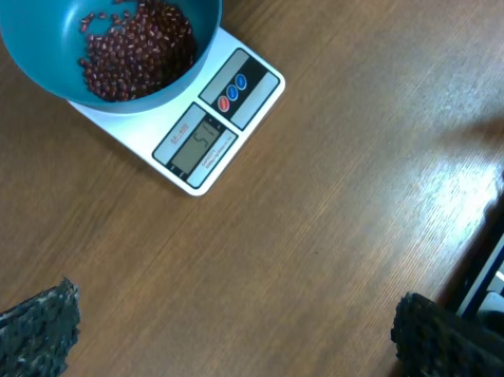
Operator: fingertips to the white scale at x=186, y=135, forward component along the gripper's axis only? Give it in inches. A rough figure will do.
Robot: 10in from the fingertips.
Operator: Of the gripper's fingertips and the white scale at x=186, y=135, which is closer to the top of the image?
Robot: The white scale at x=186, y=135 is closer to the top edge than the gripper's fingertips.
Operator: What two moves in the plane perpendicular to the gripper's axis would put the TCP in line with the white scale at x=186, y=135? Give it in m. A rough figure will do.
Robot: Move 0.05m to the left and 0.03m down.
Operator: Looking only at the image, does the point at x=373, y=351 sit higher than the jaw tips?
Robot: No.
